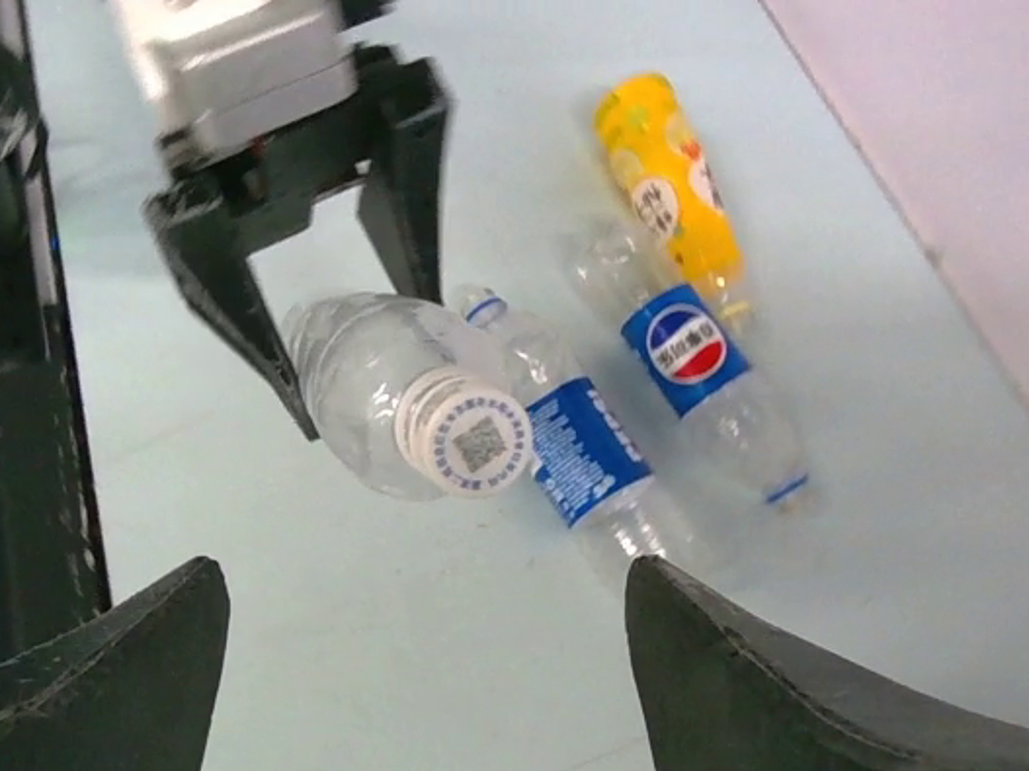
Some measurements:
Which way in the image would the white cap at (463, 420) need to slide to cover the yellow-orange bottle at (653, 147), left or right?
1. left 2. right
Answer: 2. right
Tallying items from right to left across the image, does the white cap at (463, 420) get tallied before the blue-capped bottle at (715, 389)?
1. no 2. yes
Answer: 1. no
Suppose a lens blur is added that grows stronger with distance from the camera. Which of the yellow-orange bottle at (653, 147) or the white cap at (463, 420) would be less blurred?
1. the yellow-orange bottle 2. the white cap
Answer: 2. the white cap
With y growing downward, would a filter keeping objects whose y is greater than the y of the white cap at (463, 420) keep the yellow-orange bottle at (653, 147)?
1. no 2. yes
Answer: 1. no
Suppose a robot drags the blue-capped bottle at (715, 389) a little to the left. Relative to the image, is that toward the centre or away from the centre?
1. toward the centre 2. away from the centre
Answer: 1. toward the centre
